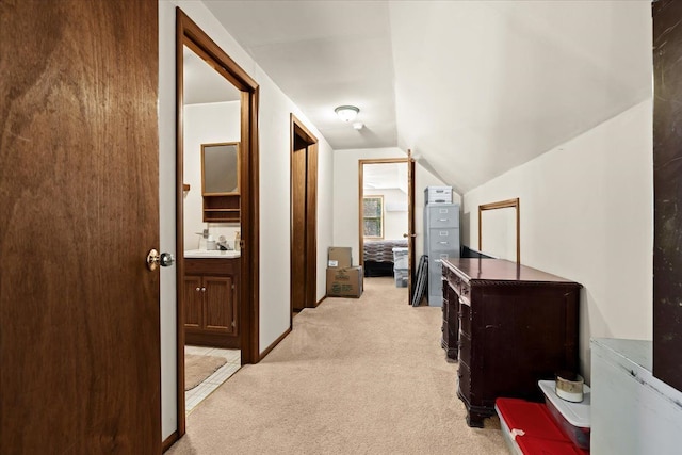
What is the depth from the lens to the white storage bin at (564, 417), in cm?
137.1
